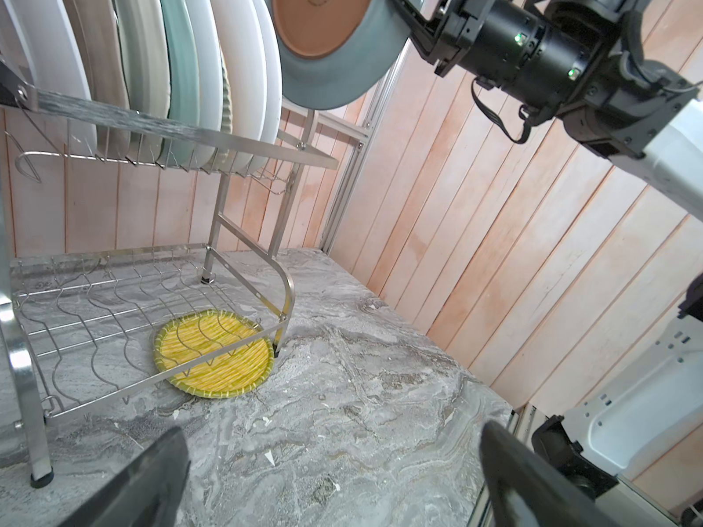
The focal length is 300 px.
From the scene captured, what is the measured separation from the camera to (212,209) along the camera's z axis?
0.706m

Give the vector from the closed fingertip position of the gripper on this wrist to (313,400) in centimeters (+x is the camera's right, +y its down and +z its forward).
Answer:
(-5.7, 15.4, 37.8)

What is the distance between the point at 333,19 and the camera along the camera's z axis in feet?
1.041

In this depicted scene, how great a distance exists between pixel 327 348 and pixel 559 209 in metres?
0.593

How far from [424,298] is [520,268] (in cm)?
25.7

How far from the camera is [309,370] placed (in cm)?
52.3

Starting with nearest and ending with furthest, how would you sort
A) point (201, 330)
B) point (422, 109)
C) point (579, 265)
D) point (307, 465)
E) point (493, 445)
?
point (493, 445)
point (307, 465)
point (201, 330)
point (579, 265)
point (422, 109)

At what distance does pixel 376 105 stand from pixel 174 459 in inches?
38.61

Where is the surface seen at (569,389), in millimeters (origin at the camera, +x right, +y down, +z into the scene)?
(495, 270, 703)

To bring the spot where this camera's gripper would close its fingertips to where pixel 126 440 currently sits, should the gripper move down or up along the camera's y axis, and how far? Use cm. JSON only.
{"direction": "down", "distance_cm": 13.5}

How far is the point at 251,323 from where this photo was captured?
530mm

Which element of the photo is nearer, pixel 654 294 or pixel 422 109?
pixel 654 294

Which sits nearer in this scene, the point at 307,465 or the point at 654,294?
the point at 307,465

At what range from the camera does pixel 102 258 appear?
0.539 m

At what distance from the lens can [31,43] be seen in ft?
0.574

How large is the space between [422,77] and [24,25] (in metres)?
0.866

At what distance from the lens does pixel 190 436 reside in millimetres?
347

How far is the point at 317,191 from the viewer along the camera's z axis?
943 millimetres

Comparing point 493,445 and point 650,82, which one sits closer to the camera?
point 493,445

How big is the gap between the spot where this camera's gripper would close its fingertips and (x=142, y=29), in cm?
26.5

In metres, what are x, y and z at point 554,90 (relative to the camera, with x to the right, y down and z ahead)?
(0.193, -0.154, 0.301)

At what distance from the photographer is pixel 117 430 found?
319 millimetres

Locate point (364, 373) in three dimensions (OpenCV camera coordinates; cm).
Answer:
(2.4, 20.4, 58.0)

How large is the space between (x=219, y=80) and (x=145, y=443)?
36.9 centimetres

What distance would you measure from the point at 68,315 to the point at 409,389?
1.942 feet

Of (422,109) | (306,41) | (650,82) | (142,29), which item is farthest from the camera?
(422,109)

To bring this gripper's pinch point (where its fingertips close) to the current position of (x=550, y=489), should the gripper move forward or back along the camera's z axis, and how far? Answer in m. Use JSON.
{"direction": "back", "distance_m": 0.025}
